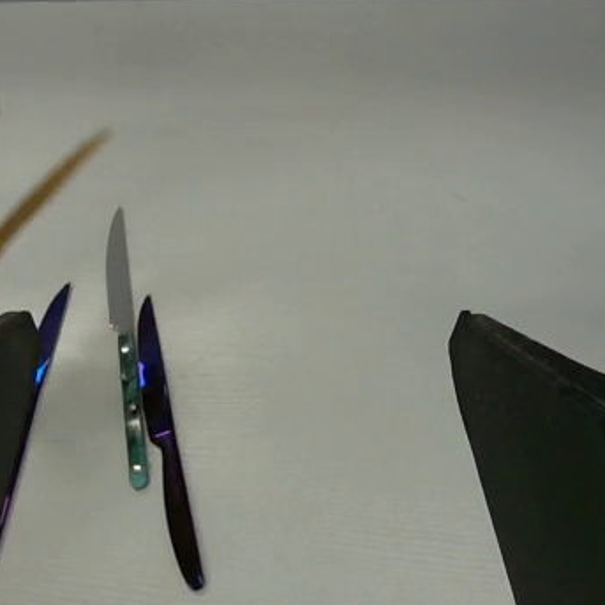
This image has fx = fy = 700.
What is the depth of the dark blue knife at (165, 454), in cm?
49.4
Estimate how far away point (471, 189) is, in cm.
56.9
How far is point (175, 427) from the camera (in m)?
0.49
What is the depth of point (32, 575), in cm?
45.4
